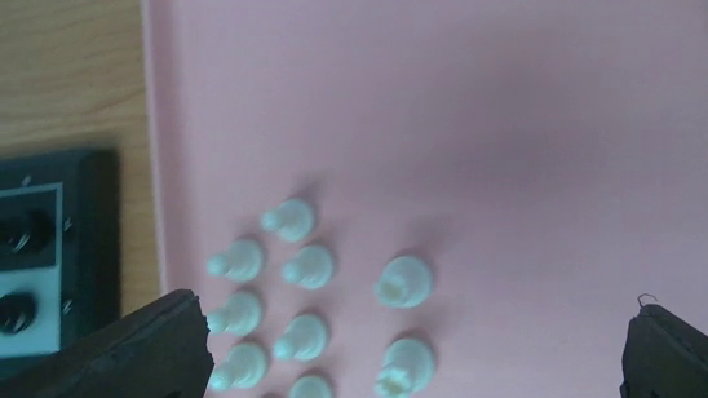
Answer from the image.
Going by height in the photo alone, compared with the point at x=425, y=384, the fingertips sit higher.
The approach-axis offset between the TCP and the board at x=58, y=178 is 10 centimeters.
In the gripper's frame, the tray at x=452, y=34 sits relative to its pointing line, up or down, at 3 centimeters up.
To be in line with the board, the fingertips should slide 15 centimeters to the left.
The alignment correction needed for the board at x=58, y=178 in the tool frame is 15 centimeters to the left and 3 centimeters down.
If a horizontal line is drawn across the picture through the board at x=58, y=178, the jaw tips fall below it.
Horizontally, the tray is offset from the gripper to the right.
